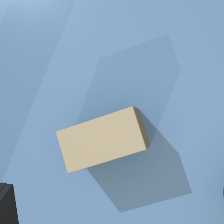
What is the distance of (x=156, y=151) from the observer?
0.21m

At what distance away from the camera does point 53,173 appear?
235mm

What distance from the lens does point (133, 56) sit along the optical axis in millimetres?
223

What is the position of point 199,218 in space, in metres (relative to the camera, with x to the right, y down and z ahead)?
(0.074, 0.091, 0.204)

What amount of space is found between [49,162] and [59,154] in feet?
0.04

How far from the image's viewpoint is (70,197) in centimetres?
23.0

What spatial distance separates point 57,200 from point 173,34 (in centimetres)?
18.6

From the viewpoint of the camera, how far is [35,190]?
0.24 meters

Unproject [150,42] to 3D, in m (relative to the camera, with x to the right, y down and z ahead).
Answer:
(0.035, -0.063, 0.220)

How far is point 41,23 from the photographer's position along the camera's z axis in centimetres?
24.5

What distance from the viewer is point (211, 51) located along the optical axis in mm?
208

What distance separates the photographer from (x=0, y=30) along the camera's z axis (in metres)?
0.26

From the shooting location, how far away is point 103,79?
0.749 feet

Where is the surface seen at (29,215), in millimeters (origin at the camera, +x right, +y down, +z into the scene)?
(-78, 98, 239)
